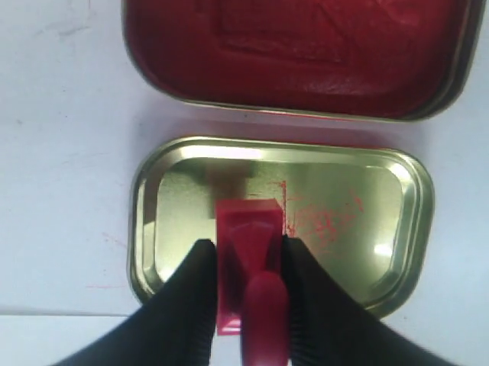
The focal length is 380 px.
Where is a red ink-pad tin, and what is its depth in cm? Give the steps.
Position in the image: (370, 59)
Edges: (134, 60), (470, 60)
Size in pixels = 470 - 134 = 336 px
True size: about 13.7 cm
Depth = focal length * true size / size in pixels = 380 * 13.7 / 336 = 15.5 cm
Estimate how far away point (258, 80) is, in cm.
15.4
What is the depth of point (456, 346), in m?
0.208
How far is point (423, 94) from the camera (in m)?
0.160
